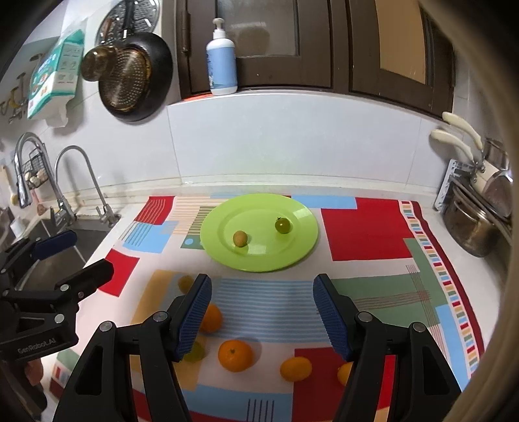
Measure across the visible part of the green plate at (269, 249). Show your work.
Physical size ≈ 21.5 cm
Edges: (200, 232), (318, 232)
Size in the image = 318 - 200 = 118 px
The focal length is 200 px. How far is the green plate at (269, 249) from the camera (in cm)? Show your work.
Distance from the camera = focal length · physical size / size in the image = 200 · 21.5 / 118 = 36.4 cm
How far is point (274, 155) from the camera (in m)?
0.418
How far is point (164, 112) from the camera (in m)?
0.359
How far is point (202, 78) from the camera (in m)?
0.366
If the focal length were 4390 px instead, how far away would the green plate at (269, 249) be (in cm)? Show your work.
Distance from the camera = focal length · physical size / size in the image = 4390 · 21.5 / 118 = 799.9 cm
